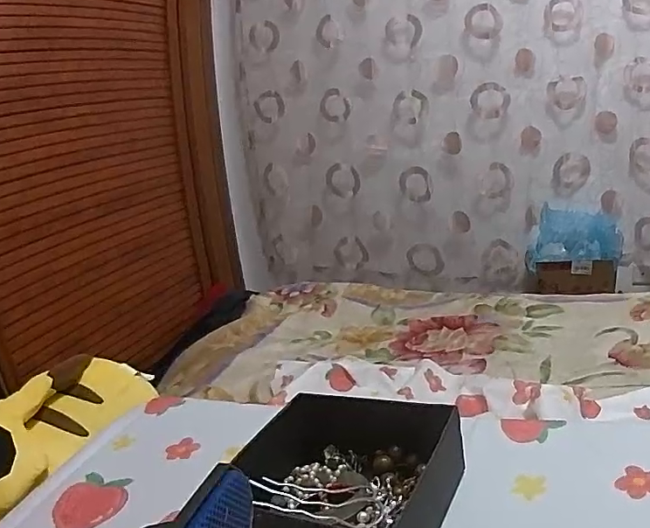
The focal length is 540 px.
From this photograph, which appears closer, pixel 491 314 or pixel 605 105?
pixel 491 314

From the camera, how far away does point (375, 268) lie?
2.37 meters

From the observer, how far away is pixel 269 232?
2531mm

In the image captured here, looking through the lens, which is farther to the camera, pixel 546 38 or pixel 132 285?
pixel 546 38

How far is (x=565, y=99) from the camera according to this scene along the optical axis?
6.158ft

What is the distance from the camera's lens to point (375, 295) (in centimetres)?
156.7

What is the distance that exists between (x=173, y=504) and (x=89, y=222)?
0.89 metres

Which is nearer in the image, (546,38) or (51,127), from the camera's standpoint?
(51,127)

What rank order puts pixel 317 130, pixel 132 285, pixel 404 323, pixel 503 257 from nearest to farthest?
pixel 132 285
pixel 404 323
pixel 503 257
pixel 317 130

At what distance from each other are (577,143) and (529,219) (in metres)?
0.37

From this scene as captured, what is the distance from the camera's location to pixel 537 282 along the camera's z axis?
188.2cm

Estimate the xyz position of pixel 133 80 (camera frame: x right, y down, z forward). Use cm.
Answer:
(-50.3, -45.6, 124.5)

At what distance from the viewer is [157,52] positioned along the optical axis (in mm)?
1319

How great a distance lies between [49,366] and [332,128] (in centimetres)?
160.7

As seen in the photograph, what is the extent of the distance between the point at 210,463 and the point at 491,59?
194.2 centimetres

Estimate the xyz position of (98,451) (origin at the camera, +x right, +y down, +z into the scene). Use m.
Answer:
(-0.238, 0.175, 0.486)

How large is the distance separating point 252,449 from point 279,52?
2202mm

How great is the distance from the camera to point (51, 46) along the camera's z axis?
0.99m

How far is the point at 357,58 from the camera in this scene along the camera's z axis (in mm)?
2150

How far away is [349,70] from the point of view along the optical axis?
2179 mm

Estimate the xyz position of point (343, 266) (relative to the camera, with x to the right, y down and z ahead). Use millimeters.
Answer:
(84, 10, 2430)

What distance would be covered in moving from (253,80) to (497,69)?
1.07 m

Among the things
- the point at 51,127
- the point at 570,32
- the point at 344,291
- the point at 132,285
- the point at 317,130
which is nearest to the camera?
the point at 51,127
